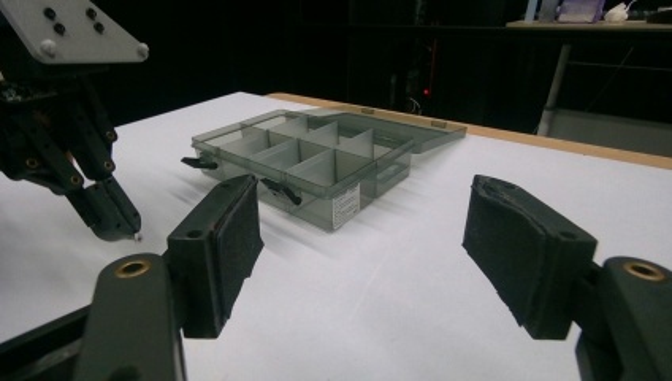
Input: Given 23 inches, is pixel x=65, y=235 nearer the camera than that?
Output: Yes
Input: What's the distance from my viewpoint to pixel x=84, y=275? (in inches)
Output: 9.6 inches
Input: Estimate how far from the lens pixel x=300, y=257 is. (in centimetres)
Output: 25.1 centimetres
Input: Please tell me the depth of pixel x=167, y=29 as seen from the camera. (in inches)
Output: 40.0 inches
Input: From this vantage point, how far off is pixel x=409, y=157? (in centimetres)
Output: 33.5 centimetres
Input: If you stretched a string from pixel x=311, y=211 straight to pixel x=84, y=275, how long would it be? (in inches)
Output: 6.6 inches
